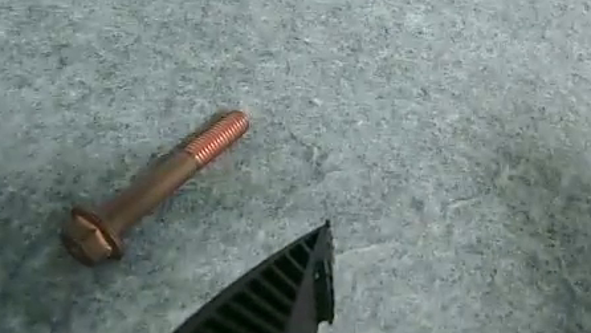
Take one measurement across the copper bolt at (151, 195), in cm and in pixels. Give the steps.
Real span ≈ 6.9 cm
Endpoints: (69, 250), (241, 136)
Span in pixels = √((241 − 69)² + (250 − 136)²) = 206 px
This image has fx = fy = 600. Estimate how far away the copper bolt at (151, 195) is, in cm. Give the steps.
Distance = focal length × real span ÷ span in pixels = 600 × 6.9 ÷ 206 = 20.1 cm
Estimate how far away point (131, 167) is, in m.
0.205
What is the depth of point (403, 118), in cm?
25.8
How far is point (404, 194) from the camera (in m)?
0.238
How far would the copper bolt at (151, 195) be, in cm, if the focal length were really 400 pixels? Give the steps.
Distance = focal length × real span ÷ span in pixels = 400 × 6.9 ÷ 206 = 13.4 cm
